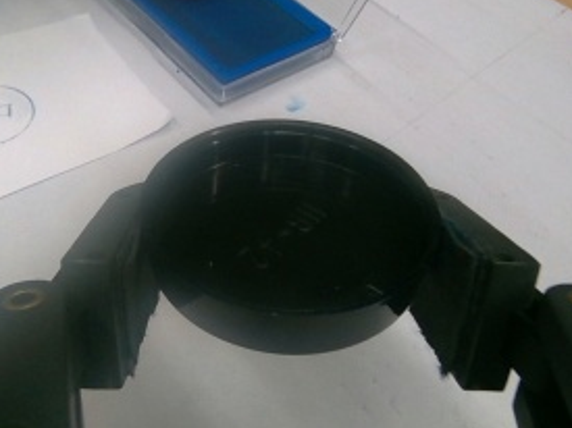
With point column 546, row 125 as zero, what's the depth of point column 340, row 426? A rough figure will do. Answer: approx. -12 centimetres
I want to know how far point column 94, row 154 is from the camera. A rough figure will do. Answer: approx. 20 centimetres
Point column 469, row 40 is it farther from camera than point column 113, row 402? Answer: yes
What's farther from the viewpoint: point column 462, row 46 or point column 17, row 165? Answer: point column 462, row 46
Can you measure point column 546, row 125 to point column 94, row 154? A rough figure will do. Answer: approx. 25 centimetres
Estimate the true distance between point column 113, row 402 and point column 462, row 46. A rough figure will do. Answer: approx. 30 centimetres
